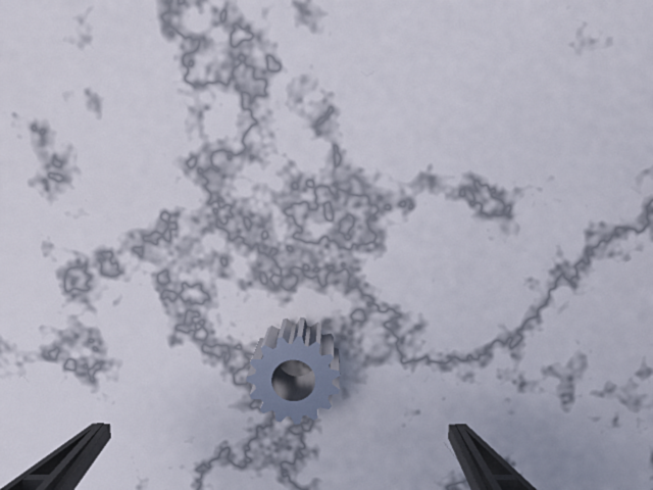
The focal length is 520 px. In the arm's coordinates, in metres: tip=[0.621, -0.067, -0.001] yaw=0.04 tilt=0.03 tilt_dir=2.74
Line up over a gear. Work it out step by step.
Gear: at (287, 386)
Spot straight below the gripper: (291, 372)
Gap right in the image ≈ 0.000 m
Gap up in the image ≈ 0.000 m
Image right, in the arm's axes = (cos(yaw), sin(yaw)) = (cos(0.04), sin(0.04)) = (0.999, 0.040)
Image up, in the arm's axes = (-sin(yaw), cos(yaw)) = (-0.040, 0.999)
Move = gap right · image right + gap up · image up = 0.000 · (0.999, 0.040) + 0.000 · (-0.040, 0.999) = (0.000, 0.000) m
Target = tip + move = (0.621, -0.067) + (0.000, 0.000) = (0.621, -0.067) m
Length of the move = √(0.000² + 0.000²) = 0.000 m
Lined up already (within 0.02 m)? 0.000 < 0.02, so yes
